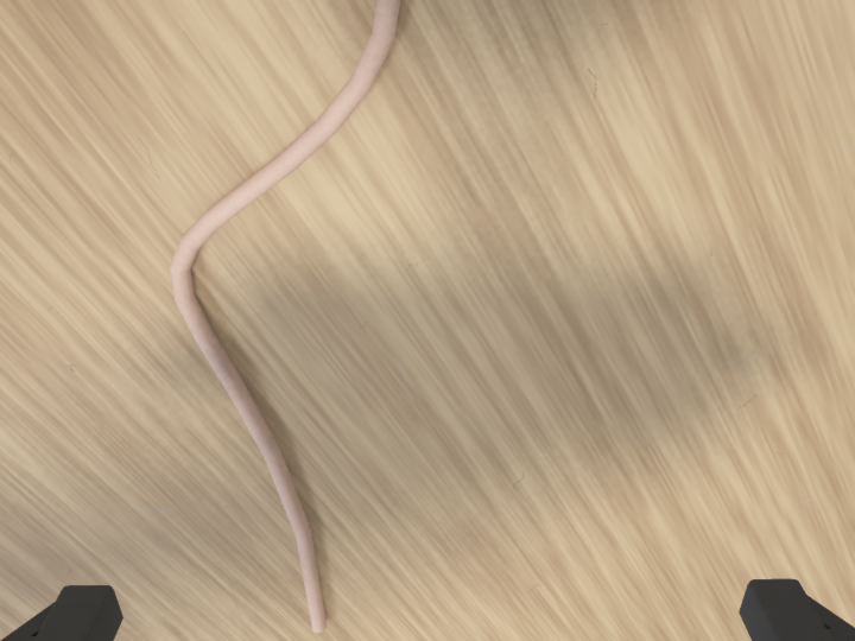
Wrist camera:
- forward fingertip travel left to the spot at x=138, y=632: 9.0 cm
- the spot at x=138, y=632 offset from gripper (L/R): left: 10.4 cm
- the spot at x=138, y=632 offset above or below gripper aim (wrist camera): down: 13.0 cm
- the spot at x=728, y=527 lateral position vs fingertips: right: 9.7 cm
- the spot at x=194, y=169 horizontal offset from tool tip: left: 5.6 cm
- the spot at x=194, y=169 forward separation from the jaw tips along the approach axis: 9.3 cm
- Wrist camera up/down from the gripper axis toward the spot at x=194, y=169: up
